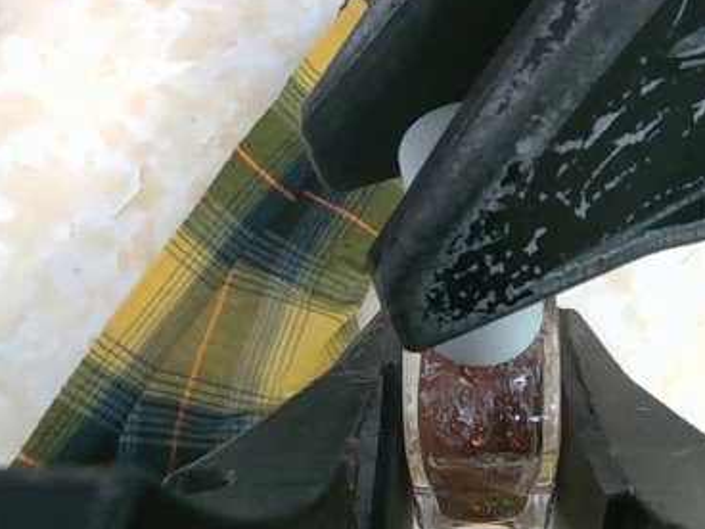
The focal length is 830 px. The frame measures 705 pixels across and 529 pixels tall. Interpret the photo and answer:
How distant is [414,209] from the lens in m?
0.077

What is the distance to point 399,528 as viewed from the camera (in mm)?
110

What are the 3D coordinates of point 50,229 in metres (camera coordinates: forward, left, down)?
(0.383, 0.129, -0.016)

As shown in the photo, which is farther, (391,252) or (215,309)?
(215,309)

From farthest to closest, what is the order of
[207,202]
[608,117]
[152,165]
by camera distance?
[152,165] > [207,202] > [608,117]

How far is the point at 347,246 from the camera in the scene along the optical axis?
1.115 ft

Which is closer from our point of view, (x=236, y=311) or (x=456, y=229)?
(x=456, y=229)

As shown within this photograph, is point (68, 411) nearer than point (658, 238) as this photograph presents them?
No

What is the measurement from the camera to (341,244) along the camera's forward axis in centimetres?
33.9

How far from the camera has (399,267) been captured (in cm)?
8.0

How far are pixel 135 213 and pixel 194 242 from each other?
0.202 ft

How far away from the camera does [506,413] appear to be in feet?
0.336

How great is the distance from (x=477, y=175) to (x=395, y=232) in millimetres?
11

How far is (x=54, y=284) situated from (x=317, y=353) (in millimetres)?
124

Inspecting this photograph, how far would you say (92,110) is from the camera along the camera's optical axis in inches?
15.77

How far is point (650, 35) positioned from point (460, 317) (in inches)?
1.36

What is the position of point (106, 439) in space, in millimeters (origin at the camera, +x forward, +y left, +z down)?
(323, 88, 64)

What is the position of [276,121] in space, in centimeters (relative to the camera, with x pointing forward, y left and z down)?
(34.8, 3.0, -5.9)

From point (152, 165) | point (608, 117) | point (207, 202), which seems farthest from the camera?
point (152, 165)

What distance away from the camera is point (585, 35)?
0.206 ft

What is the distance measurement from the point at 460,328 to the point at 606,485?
23 millimetres

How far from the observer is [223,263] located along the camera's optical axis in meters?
0.343

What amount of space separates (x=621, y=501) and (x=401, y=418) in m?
0.045
